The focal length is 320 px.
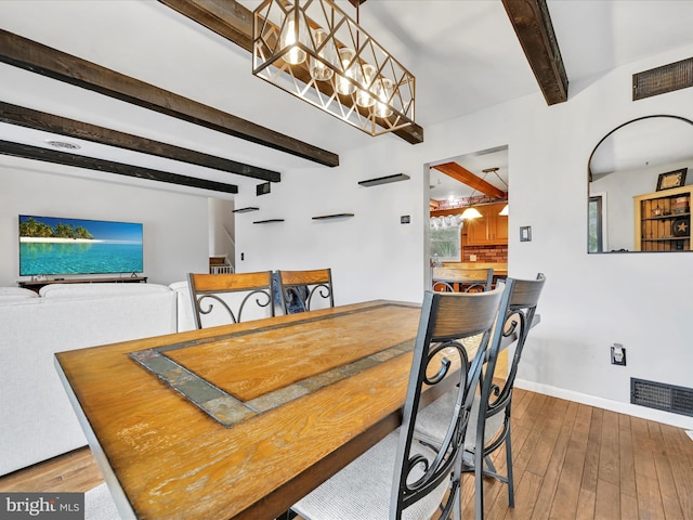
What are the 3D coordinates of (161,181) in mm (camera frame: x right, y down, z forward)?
(-2774, -1180, 4840)

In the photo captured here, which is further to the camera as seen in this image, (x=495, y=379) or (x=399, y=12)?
(x=495, y=379)

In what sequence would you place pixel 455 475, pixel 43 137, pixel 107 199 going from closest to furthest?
pixel 455 475
pixel 43 137
pixel 107 199

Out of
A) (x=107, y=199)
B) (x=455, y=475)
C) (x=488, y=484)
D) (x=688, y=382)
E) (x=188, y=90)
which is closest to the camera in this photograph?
(x=455, y=475)

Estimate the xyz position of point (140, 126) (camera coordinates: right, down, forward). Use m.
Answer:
(-2.06, -1.34, 3.22)

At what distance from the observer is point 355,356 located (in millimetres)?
1013

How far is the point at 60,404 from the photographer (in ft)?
5.48

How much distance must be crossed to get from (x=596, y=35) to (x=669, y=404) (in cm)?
237

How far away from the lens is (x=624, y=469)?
1.62 metres

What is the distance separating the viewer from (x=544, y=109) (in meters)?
2.57

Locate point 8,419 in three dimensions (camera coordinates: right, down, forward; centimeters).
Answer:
(-160, 75, 152)

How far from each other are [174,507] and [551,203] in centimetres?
290

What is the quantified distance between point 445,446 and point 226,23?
6.76 feet

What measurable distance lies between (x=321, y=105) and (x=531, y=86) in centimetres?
189

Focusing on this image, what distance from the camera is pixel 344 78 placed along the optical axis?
1469mm

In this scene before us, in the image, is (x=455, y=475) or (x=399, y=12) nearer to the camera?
(x=455, y=475)

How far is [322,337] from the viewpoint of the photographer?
49.5 inches

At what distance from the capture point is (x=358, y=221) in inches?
153

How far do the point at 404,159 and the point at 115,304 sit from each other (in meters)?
2.85

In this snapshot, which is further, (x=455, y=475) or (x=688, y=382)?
(x=688, y=382)

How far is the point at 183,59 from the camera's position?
2184mm

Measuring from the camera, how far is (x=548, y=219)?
2.54 meters

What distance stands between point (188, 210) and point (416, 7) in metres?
5.63
